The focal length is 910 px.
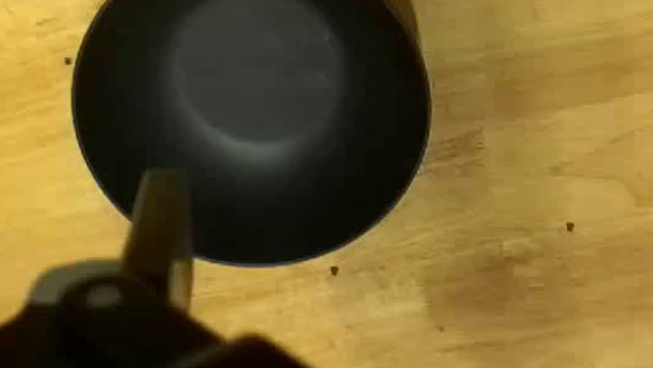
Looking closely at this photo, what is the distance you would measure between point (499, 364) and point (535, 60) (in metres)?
0.19

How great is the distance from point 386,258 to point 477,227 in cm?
5.4

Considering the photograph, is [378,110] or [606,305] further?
[606,305]

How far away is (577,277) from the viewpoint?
0.52 metres

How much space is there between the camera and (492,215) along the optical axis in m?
0.50

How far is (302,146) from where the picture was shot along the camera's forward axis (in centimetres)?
47.5

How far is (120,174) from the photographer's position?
44.8 centimetres

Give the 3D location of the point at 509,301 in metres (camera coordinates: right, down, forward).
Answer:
(0.103, 0.067, 0.528)

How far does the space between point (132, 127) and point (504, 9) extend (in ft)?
0.63

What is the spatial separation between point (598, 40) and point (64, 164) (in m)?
0.29

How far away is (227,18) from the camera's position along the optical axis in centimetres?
44.8

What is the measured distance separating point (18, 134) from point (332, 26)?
0.19 metres

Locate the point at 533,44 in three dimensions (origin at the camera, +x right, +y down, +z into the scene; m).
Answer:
(0.103, -0.070, 0.461)

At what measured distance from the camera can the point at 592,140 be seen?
483mm

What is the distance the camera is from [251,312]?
0.54m

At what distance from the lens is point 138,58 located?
44.4 centimetres

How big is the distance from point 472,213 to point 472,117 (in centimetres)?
5.7

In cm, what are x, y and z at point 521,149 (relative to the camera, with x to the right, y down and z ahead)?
(10.2, -1.9, 48.6)

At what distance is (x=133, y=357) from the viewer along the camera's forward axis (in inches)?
3.88
